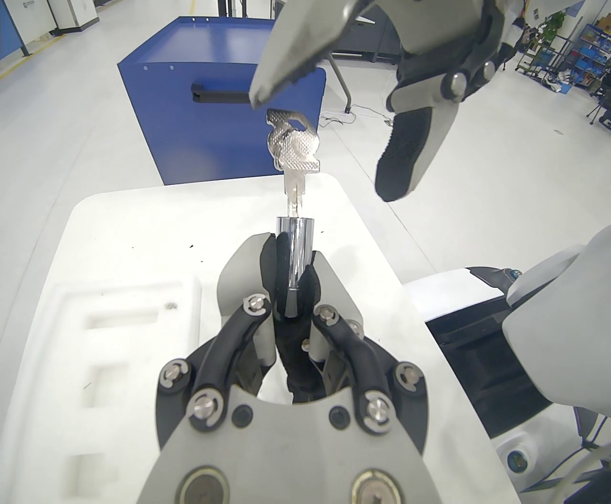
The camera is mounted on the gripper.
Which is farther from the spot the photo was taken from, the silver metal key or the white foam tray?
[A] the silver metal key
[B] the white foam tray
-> [B]
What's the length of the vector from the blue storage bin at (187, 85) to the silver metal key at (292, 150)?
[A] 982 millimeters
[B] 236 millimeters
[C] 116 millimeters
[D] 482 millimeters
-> [D]
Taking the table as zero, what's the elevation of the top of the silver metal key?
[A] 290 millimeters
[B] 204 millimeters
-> [A]
